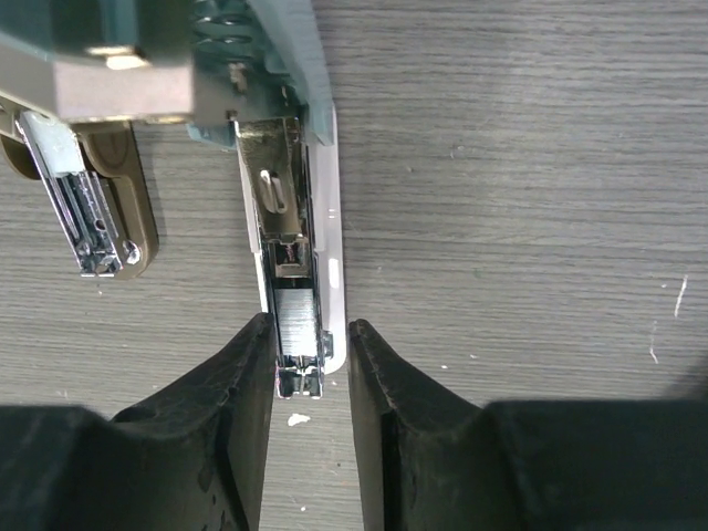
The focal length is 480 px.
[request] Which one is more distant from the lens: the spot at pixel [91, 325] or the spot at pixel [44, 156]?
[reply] the spot at pixel [91, 325]
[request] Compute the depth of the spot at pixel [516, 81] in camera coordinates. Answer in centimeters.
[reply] 14.1 cm
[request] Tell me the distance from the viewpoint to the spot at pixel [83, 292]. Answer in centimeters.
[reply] 17.7 cm
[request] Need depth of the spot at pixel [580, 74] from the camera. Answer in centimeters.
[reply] 14.0 cm
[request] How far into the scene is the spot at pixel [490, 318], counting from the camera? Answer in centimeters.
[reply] 18.0 cm
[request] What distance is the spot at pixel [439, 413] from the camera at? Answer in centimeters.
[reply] 7.7 cm
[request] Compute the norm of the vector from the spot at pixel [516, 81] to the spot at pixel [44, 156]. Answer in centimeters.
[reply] 13.7 cm
